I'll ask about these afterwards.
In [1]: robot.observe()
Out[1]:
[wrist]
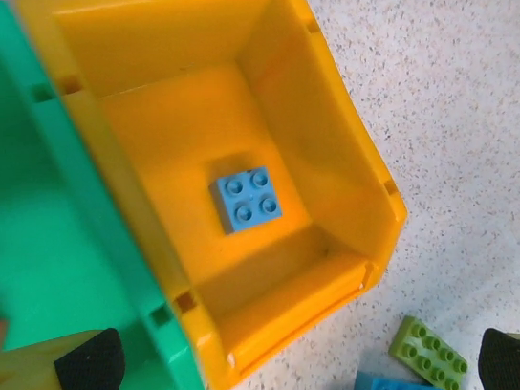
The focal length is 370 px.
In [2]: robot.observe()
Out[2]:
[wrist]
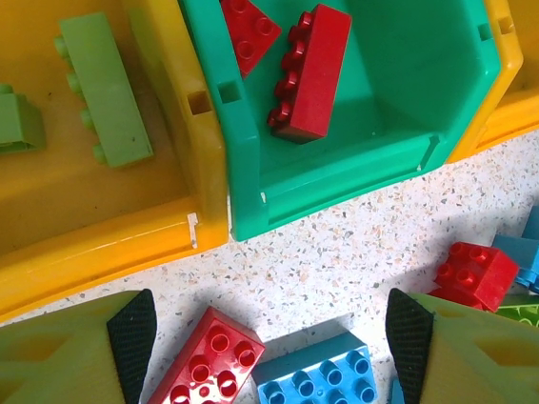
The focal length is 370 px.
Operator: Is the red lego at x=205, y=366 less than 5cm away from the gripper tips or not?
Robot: no
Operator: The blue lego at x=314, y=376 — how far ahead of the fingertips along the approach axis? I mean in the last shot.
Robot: approximately 5.6cm
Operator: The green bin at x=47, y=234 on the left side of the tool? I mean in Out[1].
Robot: yes
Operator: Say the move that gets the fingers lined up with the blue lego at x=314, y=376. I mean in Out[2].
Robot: right by 2.3cm and down by 10.8cm
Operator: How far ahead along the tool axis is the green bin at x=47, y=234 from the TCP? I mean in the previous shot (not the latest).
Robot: approximately 9.1cm
